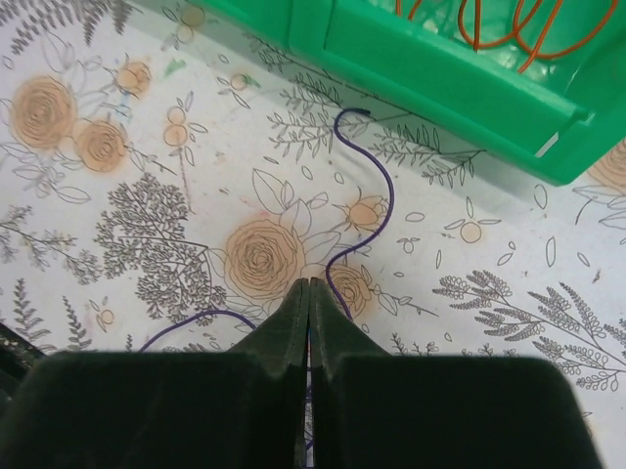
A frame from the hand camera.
the green tray at (551, 117) L/R of the fingertips ... right
TCP approach distance the green tray at (551, 117) ... 3.2 cm
